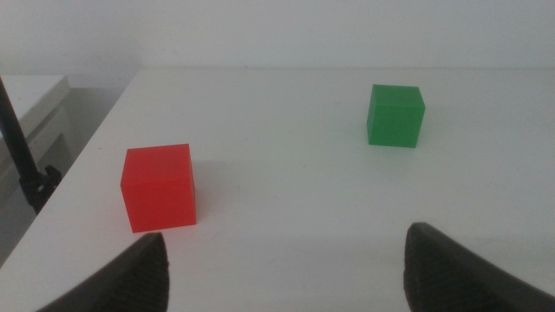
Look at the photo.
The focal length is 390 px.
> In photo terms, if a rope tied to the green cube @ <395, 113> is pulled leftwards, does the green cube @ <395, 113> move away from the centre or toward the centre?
toward the centre
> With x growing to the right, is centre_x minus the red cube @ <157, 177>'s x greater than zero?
yes
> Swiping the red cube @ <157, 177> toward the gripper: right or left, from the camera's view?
right
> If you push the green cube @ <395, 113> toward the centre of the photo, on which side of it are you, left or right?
right
